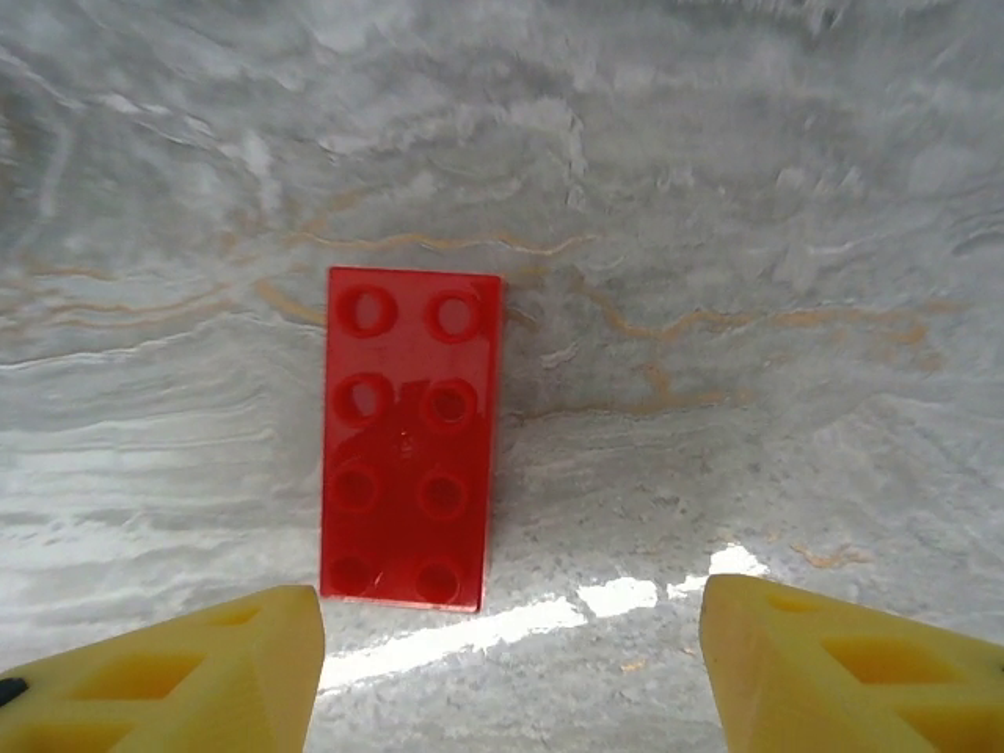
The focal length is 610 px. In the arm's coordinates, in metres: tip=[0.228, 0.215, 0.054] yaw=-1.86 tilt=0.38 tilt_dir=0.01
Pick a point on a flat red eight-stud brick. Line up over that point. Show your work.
Flat red eight-stud brick: at (411, 436)
Going straight down, the gripper lands at: (530, 527)
Offset right in the image ≈ -0.019 m
Offset up in the image ≈ 0.023 m
Image right, in the arm's axes = (cos(yaw), sin(yaw)) = (cos(-1.86), sin(-1.86)) = (-0.285, -0.958)
Image up, in the arm's axes = (-sin(yaw), cos(yaw)) = (0.958, -0.285)
Move = offset right * image right + offset up * image up = -0.019 * (-0.285, -0.958) + 0.023 * (0.958, -0.285) = (0.027, 0.012) m
Goal = tip + move = (0.228, 0.215) + (0.027, 0.012) = (0.255, 0.227) m
Length of the move = sqrt(0.027^2 + 0.012^2) = 0.030 m
Already lined up (within 0.02 m)? 0.030 >= 0.02, so no
